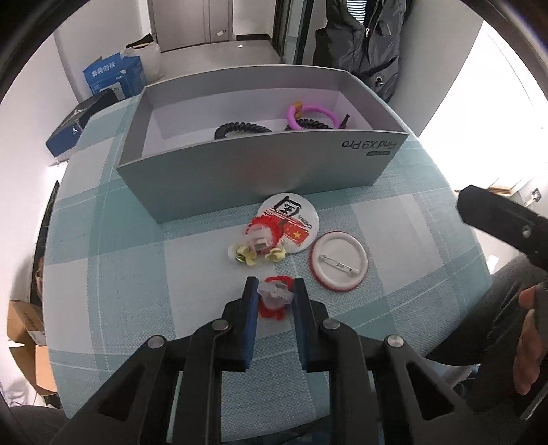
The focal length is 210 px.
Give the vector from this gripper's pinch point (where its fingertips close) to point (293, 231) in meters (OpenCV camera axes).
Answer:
(0.013, -0.036, 0.007)

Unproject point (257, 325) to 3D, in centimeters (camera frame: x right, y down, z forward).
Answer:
(-1.0, 5.5, 11.8)

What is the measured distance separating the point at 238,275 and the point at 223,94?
0.149 meters

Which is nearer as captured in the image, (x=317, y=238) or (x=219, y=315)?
(x=219, y=315)

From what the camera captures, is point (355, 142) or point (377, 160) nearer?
point (355, 142)

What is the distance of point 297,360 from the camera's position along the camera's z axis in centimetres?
11.0

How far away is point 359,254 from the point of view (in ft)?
0.457

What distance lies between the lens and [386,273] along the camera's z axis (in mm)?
137

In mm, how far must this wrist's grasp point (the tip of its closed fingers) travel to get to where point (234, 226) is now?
49

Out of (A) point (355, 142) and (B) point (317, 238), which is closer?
(A) point (355, 142)

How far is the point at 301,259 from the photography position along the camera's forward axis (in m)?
0.137

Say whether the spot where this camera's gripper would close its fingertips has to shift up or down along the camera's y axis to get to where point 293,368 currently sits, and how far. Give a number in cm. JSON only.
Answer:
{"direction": "down", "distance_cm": 4.6}

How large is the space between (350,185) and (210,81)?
0.145 meters

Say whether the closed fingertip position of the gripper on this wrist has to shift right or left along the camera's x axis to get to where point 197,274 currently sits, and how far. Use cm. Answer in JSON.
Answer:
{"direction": "left", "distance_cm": 4.9}

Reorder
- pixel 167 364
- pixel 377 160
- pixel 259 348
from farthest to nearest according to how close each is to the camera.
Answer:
pixel 377 160 → pixel 259 348 → pixel 167 364

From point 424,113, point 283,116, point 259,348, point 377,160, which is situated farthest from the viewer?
point 424,113

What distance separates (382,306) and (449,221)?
12.7 centimetres

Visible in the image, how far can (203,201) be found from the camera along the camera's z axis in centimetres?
13.0

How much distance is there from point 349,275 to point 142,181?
13.8 cm

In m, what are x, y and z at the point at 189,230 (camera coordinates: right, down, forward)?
(-0.058, -0.002, 0.138)

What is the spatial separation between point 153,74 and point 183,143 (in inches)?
58.00

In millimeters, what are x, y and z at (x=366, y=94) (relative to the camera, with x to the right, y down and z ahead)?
(78, -117, 137)

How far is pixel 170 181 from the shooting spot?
0.103 metres

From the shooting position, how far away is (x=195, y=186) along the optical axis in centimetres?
11.4

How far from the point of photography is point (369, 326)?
0.397 ft

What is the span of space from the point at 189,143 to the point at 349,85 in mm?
158

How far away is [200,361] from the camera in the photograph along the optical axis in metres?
0.057
